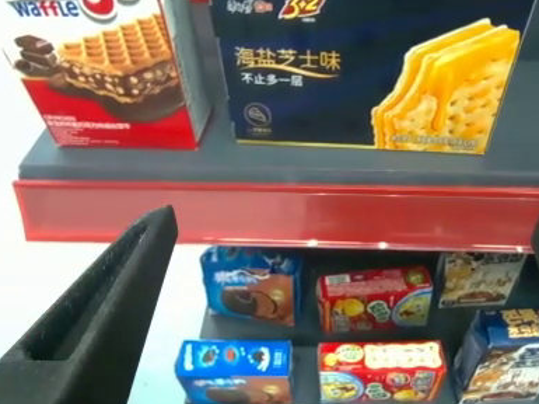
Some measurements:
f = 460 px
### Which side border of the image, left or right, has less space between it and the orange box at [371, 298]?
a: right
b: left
a: right

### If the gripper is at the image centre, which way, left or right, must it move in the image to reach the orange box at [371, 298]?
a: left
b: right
b: right

